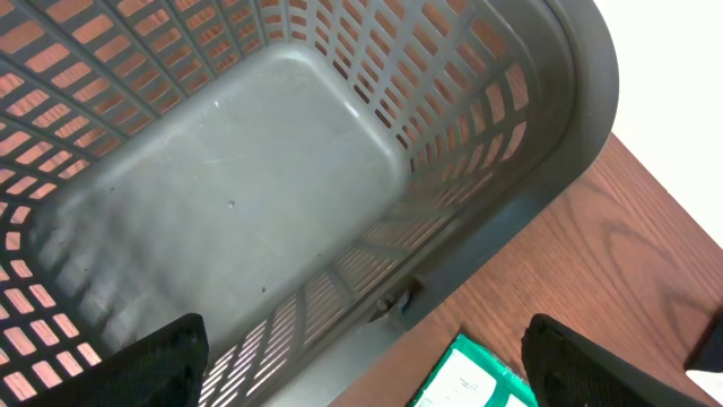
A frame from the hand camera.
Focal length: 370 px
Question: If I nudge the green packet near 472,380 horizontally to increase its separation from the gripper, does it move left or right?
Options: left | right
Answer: right

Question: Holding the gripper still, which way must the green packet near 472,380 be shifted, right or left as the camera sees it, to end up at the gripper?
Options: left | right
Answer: left

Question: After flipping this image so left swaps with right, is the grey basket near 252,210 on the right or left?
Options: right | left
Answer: right

